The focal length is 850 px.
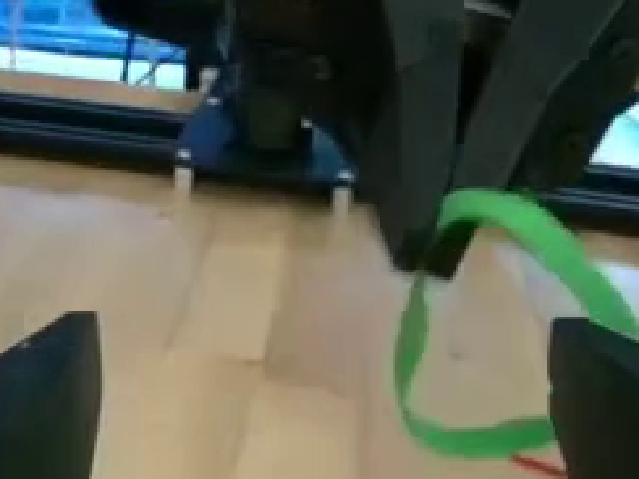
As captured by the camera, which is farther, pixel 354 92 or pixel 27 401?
pixel 354 92

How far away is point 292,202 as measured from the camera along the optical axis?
0.57 m

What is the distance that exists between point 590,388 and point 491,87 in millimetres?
76

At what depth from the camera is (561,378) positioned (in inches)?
4.23

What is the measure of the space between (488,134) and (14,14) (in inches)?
107.83

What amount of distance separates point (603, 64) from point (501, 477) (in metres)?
0.23

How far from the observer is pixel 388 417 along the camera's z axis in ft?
1.30

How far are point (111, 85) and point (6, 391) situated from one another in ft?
2.19

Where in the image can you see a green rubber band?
[470, 325]

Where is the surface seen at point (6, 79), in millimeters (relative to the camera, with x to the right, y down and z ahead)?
(-263, -134, 682)

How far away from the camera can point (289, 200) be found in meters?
0.57

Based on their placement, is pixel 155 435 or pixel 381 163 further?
pixel 155 435

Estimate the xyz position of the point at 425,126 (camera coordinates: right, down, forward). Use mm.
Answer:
(18, -20, 152)

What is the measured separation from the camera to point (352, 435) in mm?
381

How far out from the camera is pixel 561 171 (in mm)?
203

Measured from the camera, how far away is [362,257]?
0.52 m

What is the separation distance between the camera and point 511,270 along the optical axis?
52.9 cm

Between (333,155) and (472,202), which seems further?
(333,155)
